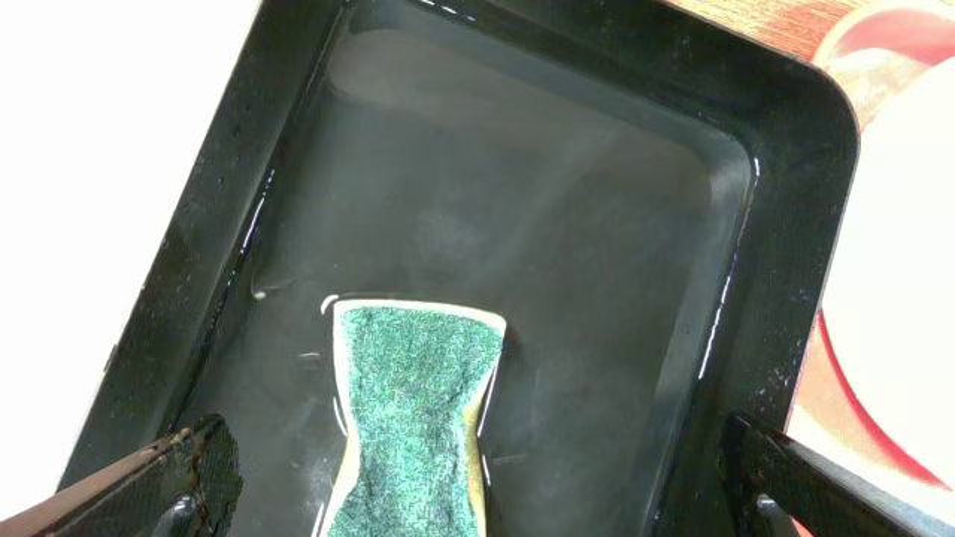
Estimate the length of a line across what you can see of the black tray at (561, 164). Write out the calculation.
Actual size ≈ 20.0 cm
Edge pixels: (154, 266), (824, 270)
Apparent size = √((824 − 154)² + (270 − 266)²) = 670 px
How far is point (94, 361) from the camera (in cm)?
15.9
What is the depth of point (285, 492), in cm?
16.2
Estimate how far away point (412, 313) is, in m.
0.147
